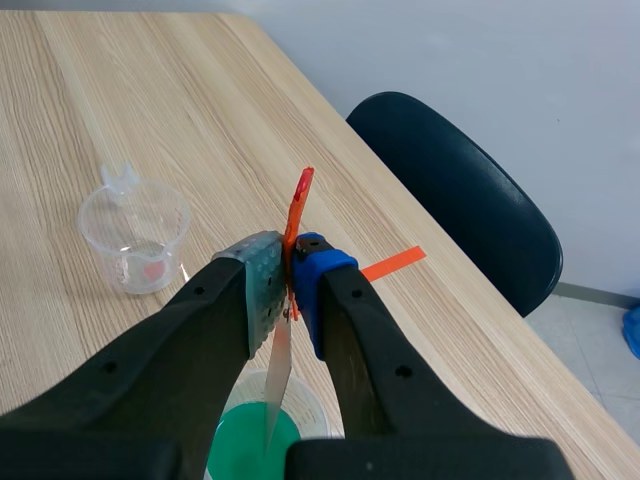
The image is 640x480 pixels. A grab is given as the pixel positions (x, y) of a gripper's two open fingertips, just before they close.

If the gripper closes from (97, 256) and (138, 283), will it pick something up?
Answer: No

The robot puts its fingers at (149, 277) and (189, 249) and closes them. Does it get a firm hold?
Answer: No

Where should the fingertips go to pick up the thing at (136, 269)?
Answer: [[70, 238], [113, 233]]

